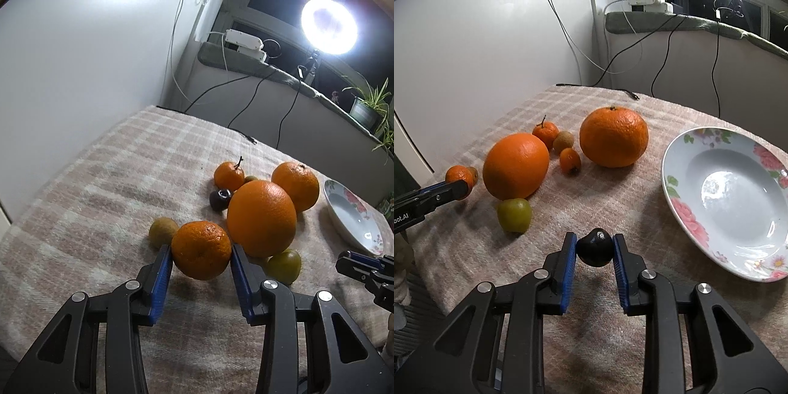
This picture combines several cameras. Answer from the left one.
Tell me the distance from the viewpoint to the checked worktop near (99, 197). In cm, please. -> 16.5 cm.
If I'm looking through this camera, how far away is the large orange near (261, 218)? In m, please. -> 0.139 m.
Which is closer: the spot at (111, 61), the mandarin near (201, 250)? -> The mandarin near (201, 250).
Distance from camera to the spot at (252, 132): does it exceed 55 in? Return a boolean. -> False
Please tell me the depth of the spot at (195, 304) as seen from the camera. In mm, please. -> 119 mm.
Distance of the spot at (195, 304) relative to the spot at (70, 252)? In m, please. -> 0.104 m.
